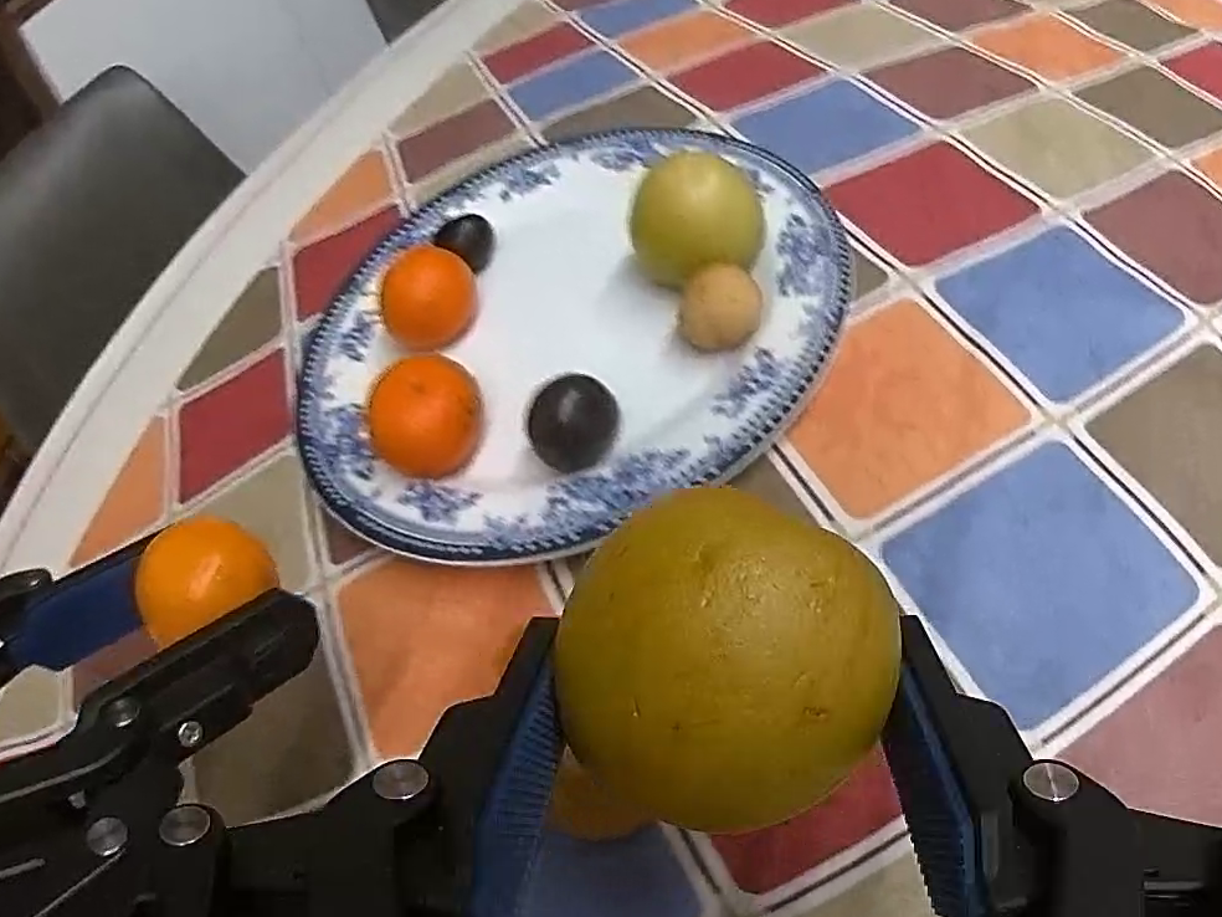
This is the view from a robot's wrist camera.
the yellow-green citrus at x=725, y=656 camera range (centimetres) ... 9.0
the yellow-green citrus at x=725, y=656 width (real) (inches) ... 1.9
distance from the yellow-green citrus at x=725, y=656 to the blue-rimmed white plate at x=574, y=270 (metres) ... 0.238
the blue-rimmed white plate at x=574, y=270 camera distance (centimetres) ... 30.1
